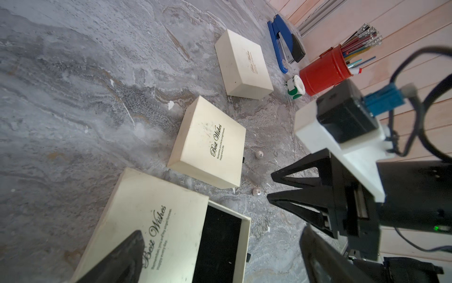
(1) Say whether the arm needs to shift left or right to align with the drawer-style jewelry box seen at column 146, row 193.
Solution: Left, judging by the image.
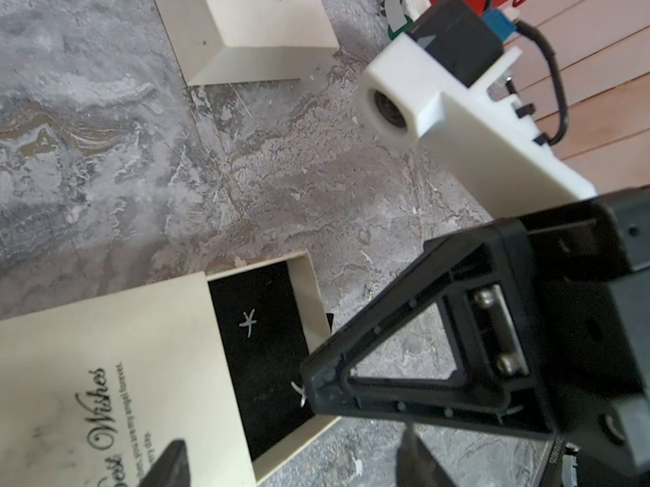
(2) Say whether the arm needs to shift left or right to align with the drawer-style jewelry box seen at column 78, row 401.
Solution: Left, judging by the image.
